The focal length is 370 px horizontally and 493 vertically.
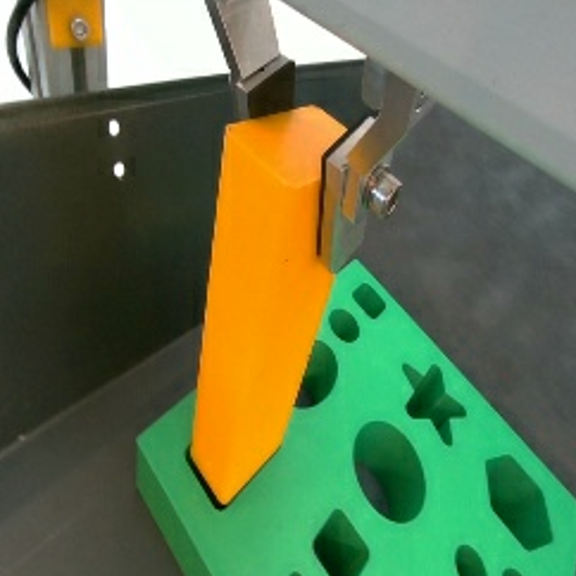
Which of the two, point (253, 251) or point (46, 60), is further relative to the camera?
point (46, 60)

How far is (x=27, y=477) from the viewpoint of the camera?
224mm

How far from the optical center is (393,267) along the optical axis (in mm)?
386

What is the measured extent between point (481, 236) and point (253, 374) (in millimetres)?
299

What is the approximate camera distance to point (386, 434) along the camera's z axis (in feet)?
0.889

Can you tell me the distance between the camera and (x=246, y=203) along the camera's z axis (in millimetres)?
119

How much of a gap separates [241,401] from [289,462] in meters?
0.086

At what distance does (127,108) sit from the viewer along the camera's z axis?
21.8cm

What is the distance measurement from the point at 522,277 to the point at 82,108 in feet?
1.202

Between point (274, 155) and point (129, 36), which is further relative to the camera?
point (129, 36)

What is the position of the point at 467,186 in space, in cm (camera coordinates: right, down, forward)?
(17.9, -7.5, 37.1)

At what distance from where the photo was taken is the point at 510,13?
0.063m

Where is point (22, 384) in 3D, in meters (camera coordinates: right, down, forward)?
(-0.163, 0.045, 0.223)

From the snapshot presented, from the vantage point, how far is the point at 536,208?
0.348 meters

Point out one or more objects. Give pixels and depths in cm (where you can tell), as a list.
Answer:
- orange block (263, 308): 13.1 cm
- green board (386, 517)

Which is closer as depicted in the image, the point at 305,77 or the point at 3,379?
the point at 3,379

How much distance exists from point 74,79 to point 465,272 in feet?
1.140

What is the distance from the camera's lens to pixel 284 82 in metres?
0.131
